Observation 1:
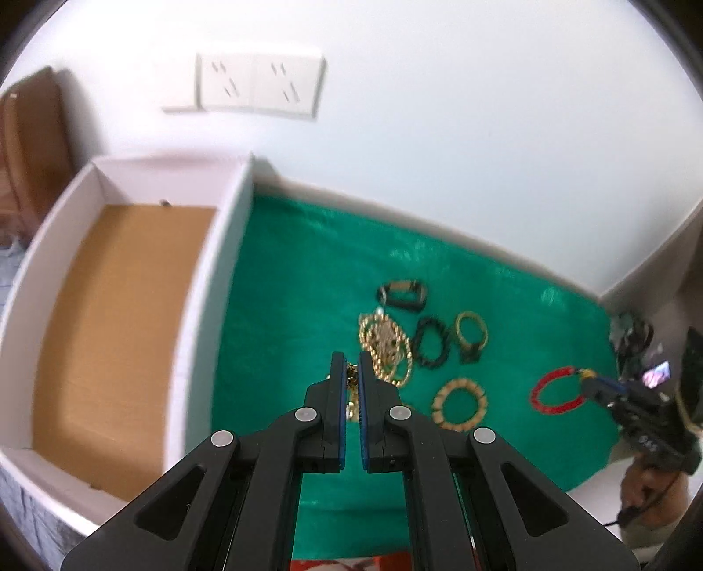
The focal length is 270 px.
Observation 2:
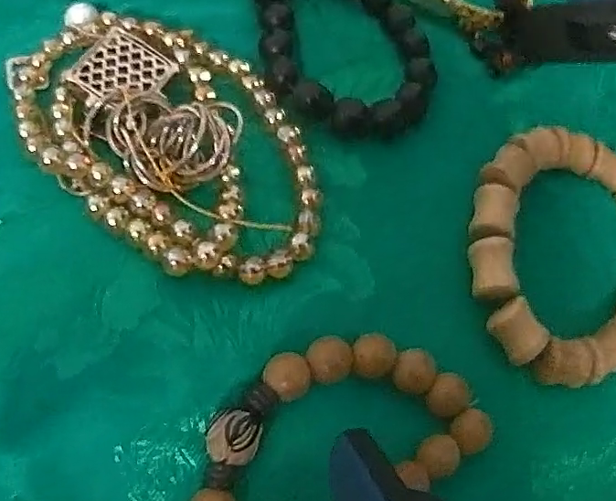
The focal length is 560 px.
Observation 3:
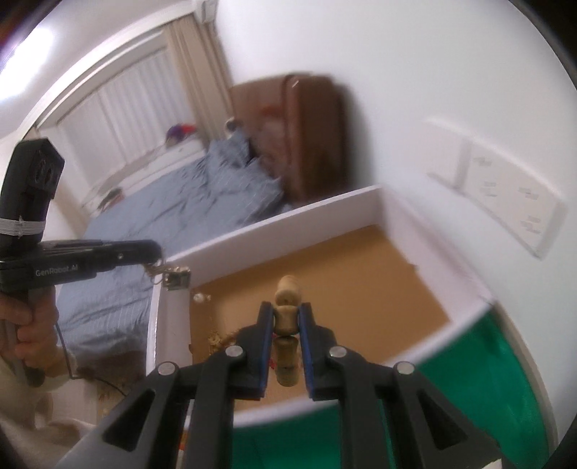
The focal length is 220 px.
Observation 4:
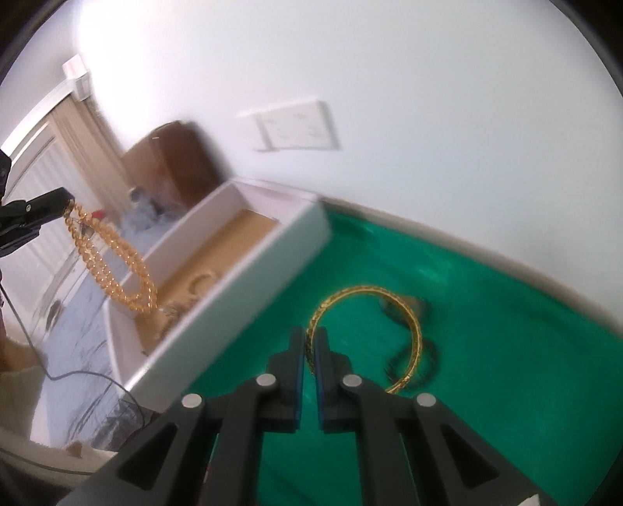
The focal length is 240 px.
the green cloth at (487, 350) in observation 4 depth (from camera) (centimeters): 24.6
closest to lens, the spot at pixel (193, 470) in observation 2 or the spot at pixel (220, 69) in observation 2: spot at pixel (193, 470) in observation 2
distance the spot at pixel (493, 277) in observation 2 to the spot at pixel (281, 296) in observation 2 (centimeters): 6.0
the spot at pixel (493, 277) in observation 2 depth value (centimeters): 15.3
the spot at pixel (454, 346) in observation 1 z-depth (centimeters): 37.9
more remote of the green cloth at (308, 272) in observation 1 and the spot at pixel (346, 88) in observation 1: green cloth at (308, 272) in observation 1
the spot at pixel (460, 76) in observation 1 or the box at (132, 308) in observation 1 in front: spot at pixel (460, 76) in observation 1
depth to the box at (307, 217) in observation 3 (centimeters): 41.4
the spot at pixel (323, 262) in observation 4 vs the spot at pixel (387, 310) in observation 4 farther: spot at pixel (323, 262) in observation 4
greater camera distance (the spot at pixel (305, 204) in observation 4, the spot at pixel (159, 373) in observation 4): spot at pixel (305, 204) in observation 4
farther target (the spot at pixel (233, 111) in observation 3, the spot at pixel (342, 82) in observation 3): spot at pixel (233, 111) in observation 3
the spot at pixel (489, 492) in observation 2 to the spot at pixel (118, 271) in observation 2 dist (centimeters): 11.5
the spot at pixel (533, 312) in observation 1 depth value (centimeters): 47.1
